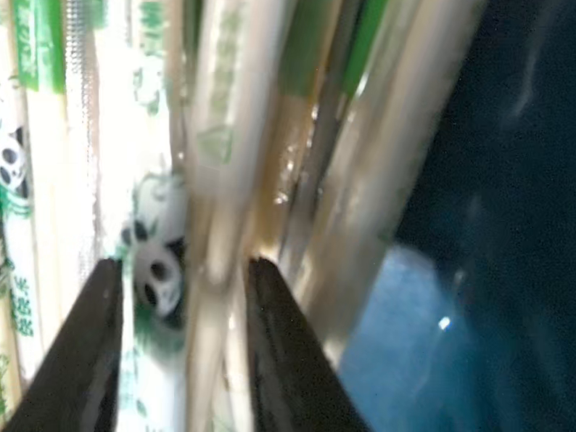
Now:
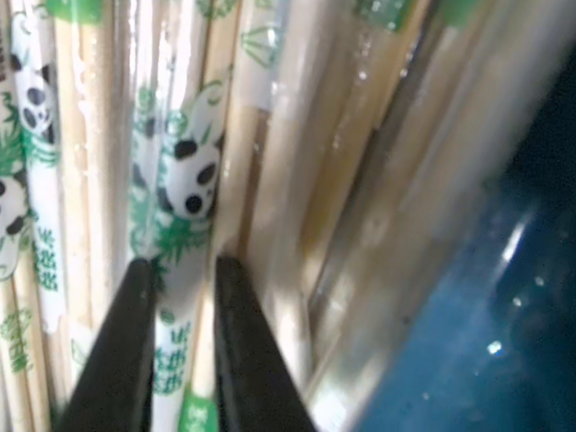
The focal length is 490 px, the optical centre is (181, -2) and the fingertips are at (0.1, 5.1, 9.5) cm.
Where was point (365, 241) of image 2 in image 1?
[297, 284]
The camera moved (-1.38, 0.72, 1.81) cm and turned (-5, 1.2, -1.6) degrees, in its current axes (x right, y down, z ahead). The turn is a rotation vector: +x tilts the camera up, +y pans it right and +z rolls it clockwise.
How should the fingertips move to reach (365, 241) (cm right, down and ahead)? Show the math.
In image 1: (297, 284)
Lens distortion: small
With the camera's turn undone = (297, 284) rotated by (5, -1.2, 1.6) degrees = (274, 231)
Parallax in x = 274 - 365 = -91 px
Pixels from centre = 274 - 181 = 93 px
Depth = (focal length * move right - pixels from centre * move ahead) / parallax = (490 * (-1.38) - 93 * 1.81) / (-91) = (-676.2 - 168.33) / (-91) = -844.53 / (-91) = 9.3 cm
Right of the camera: about 3.5 cm
Down from the camera: about 4.3 cm
Offset = (right, down, depth) - fingertips = (3.5, 4.3, 9.3) - (0.1, 5.1, 9.5) = (3.4, -0.8, -0.2) cm
Between the fingers? maybe
